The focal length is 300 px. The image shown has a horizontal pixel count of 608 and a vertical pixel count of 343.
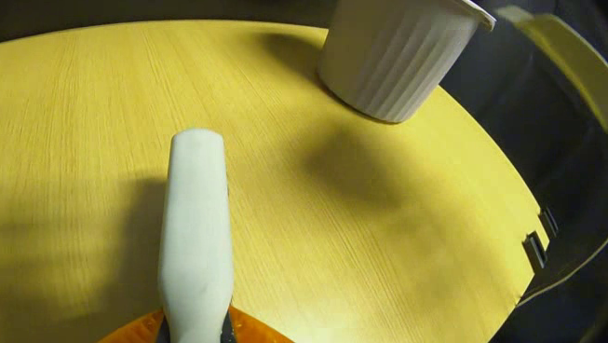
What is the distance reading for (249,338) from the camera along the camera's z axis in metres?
0.10

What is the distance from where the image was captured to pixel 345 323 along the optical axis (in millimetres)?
185

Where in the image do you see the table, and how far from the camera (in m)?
[44,190], 0.152 m

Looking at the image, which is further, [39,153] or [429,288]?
[429,288]

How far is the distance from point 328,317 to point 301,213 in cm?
8.9

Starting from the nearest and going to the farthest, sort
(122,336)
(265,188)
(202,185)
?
(122,336) < (202,185) < (265,188)

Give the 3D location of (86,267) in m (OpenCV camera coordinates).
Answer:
(-0.128, 0.070, 0.137)

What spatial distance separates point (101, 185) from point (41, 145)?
77mm

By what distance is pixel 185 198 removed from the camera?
0.410 feet

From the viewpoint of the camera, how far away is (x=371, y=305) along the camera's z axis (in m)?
0.20

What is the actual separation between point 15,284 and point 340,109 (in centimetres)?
35.5

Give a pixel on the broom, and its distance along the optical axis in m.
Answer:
[195,227], 0.118 m

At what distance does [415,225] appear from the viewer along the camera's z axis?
26.9 cm

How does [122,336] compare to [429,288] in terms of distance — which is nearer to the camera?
[122,336]

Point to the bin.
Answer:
[395, 55]

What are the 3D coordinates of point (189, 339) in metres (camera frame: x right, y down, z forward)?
(-0.037, 0.072, 0.089)

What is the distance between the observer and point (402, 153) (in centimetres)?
33.0

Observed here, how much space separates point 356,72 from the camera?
31.4cm

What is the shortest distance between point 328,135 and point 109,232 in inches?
8.67

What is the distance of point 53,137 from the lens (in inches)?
7.08
